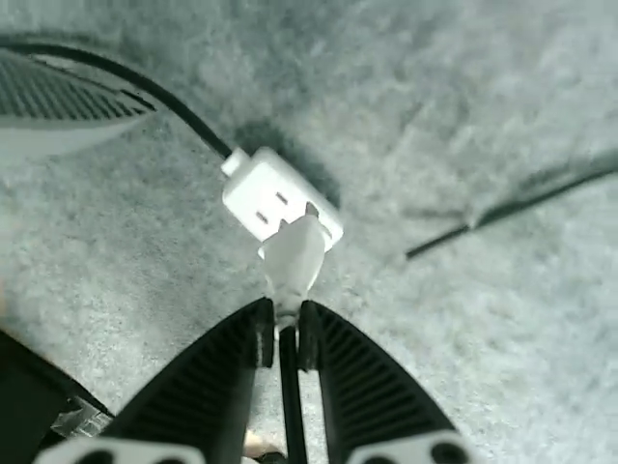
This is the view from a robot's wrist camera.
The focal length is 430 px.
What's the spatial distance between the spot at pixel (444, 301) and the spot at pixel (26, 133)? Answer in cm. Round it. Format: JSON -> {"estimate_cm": 19}
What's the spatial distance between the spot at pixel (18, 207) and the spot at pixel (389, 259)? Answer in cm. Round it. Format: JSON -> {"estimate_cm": 17}
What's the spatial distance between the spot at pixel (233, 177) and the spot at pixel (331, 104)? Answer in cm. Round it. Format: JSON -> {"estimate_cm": 5}
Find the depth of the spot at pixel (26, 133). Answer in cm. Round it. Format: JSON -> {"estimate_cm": 10}
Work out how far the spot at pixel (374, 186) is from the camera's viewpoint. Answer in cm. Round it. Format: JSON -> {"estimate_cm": 19}
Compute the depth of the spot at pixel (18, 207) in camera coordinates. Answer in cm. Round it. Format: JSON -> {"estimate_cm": 20}
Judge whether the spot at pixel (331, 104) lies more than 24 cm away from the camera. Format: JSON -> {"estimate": false}
